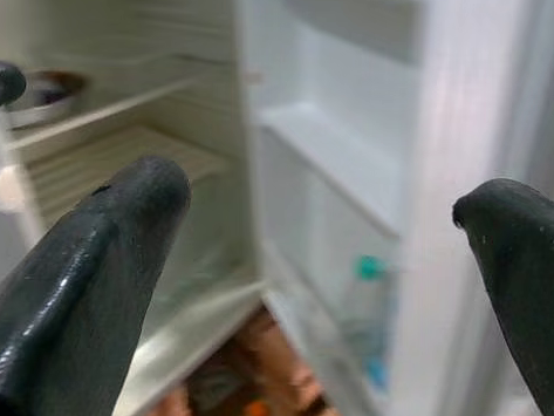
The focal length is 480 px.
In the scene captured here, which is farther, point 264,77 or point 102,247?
point 264,77

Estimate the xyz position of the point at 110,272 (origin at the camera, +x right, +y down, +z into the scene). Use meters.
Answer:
(-0.024, 0.009, 0.071)

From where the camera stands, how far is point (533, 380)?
8.1 cm

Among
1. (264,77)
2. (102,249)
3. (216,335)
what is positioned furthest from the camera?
(216,335)

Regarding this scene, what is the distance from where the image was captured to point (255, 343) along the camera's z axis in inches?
35.02

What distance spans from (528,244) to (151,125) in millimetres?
845

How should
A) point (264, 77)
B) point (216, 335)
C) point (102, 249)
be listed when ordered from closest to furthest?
point (102, 249) → point (264, 77) → point (216, 335)

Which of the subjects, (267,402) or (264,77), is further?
(267,402)

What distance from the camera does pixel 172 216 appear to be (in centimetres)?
9.9

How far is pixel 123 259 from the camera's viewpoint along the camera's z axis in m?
0.07

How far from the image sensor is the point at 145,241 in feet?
0.27

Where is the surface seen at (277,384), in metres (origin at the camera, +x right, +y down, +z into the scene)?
(0.000, 0.319, 0.886)

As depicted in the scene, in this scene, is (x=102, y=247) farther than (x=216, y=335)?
No

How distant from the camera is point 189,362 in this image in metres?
0.76

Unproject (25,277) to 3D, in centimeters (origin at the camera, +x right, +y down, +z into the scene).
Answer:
(-3.4, 0.9, 6.5)

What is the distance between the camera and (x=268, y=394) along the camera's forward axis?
35.85 inches

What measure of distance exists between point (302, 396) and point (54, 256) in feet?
3.03

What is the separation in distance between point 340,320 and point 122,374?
1.875 feet

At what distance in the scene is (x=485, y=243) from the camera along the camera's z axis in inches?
3.74

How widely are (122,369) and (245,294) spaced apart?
752 millimetres

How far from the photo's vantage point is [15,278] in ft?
0.22

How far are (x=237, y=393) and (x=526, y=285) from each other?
0.95m

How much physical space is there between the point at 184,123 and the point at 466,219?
0.76 m
